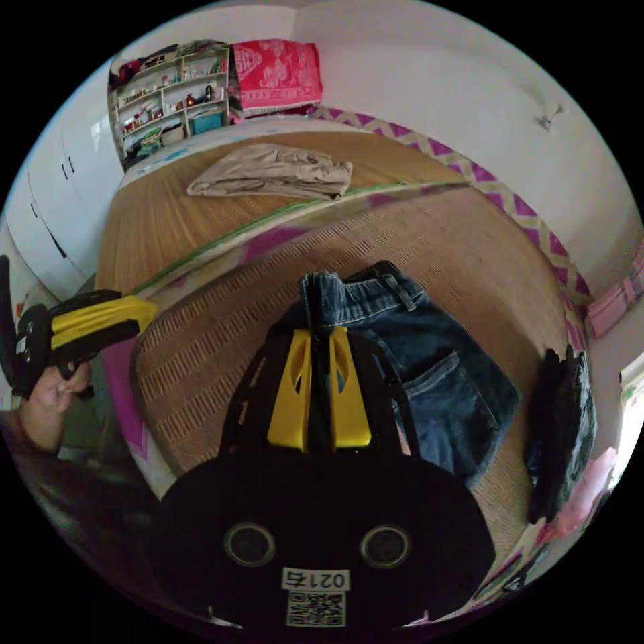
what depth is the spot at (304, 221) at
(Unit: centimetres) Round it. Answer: The camera sees the spot at (304, 221) at a depth of 48 cm.
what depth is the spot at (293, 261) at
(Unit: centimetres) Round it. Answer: The camera sees the spot at (293, 261) at a depth of 41 cm.
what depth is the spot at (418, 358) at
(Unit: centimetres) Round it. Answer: The camera sees the spot at (418, 358) at a depth of 34 cm.
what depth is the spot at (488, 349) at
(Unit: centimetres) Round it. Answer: The camera sees the spot at (488, 349) at a depth of 40 cm.
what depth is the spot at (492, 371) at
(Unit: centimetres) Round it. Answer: The camera sees the spot at (492, 371) at a depth of 35 cm.
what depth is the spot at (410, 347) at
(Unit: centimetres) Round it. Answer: The camera sees the spot at (410, 347) at a depth of 35 cm.
